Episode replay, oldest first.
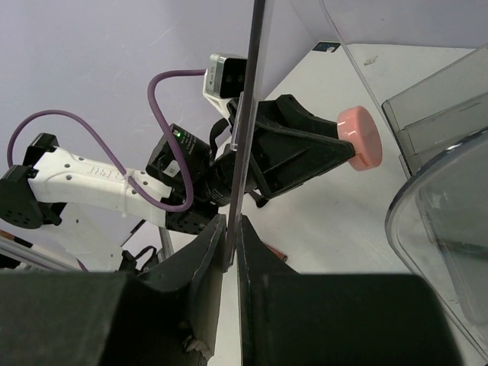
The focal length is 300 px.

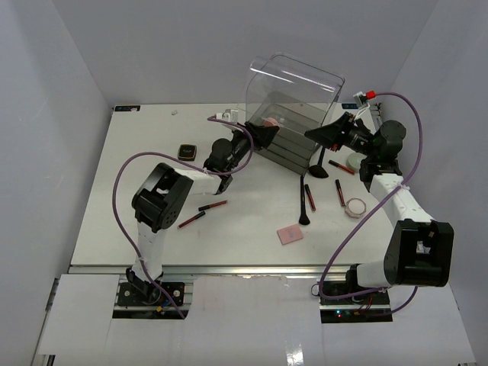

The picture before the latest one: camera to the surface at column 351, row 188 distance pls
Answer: approximately 50.4 centimeters
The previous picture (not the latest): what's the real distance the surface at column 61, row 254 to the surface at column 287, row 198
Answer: approximately 74.5 centimeters
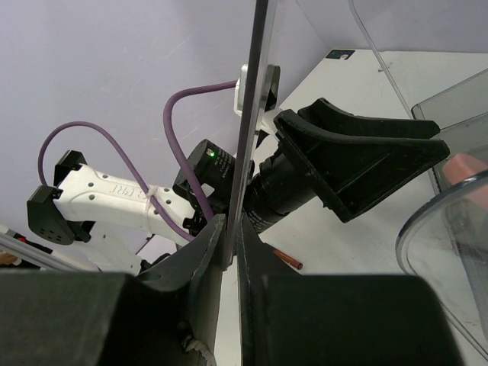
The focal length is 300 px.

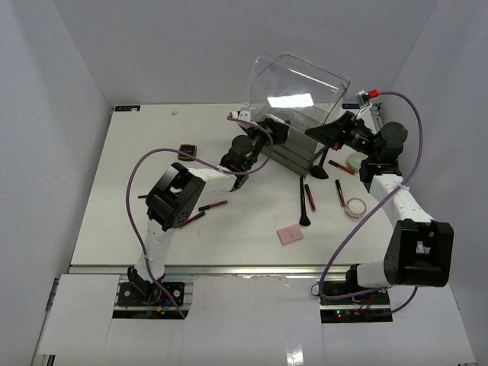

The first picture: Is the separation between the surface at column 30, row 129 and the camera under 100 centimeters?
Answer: yes
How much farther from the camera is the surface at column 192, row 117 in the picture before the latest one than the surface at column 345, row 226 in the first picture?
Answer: 40.1 centimeters
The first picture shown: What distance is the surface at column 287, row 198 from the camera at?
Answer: approximately 59.3 centimeters
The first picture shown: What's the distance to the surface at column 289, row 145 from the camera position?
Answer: approximately 26.3 centimeters
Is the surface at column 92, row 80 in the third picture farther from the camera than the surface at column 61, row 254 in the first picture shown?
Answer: no
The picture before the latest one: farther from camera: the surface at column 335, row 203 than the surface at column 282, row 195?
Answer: no
